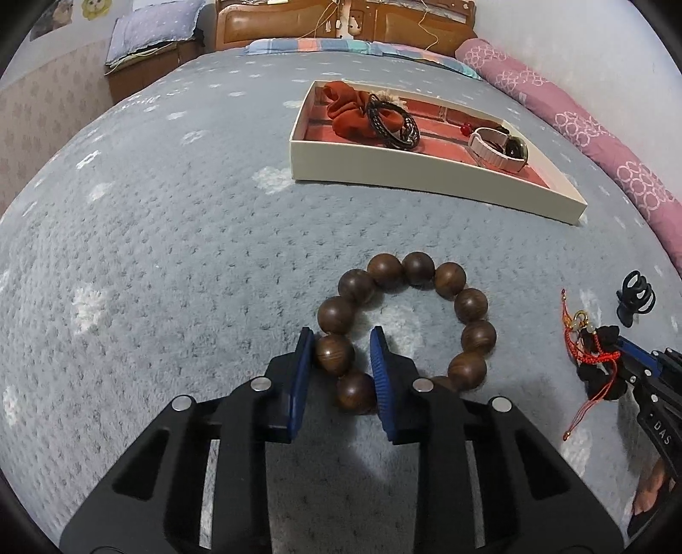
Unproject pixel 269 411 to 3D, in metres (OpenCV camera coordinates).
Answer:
(-0.021, 0.040, 0.066)

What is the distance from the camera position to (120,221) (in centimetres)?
15.6

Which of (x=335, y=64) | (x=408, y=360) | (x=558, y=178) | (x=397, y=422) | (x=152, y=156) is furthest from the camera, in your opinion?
(x=335, y=64)

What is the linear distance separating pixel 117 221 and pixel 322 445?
218 mm

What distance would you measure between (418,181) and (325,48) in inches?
49.85

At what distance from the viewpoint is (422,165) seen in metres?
0.186

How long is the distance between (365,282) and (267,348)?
58 millimetres

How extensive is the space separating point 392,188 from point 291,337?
145mm

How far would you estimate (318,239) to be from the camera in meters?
0.164

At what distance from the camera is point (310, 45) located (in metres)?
0.930

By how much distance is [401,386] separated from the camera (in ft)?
0.248

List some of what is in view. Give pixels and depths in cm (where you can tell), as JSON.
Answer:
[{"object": "blanket", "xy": [171, 264], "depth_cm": 13.9}, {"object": "wooden bead bracelet", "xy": [407, 324]}]

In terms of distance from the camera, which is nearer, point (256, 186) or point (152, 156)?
point (256, 186)

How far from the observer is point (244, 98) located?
35.6 cm

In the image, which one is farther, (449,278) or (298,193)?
(298,193)

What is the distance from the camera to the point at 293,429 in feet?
0.202

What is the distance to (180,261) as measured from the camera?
142 mm

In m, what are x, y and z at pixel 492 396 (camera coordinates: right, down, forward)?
(0.080, 0.066, 0.110)
